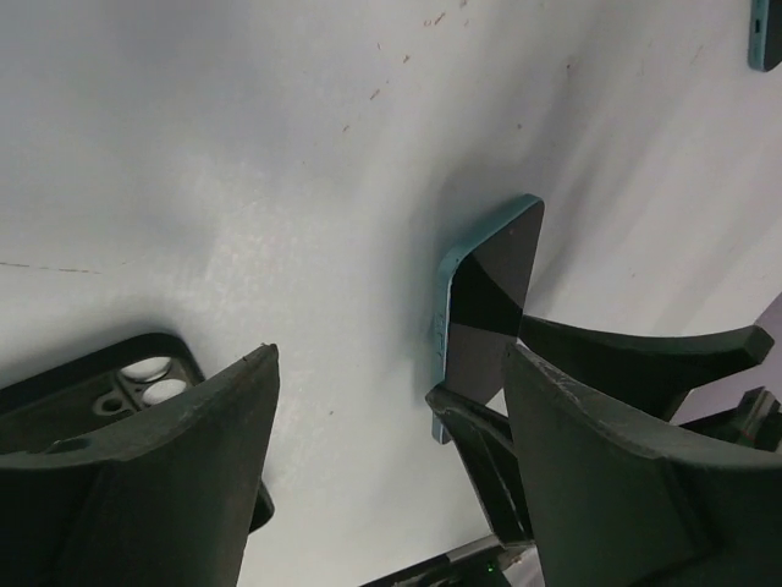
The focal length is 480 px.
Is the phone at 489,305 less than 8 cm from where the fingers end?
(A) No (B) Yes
A
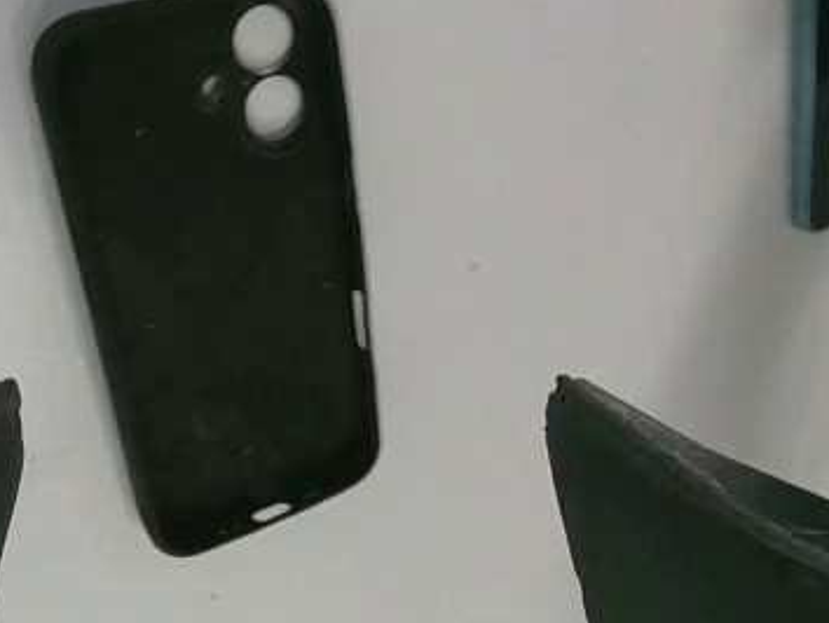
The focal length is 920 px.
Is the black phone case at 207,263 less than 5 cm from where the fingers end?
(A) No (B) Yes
A
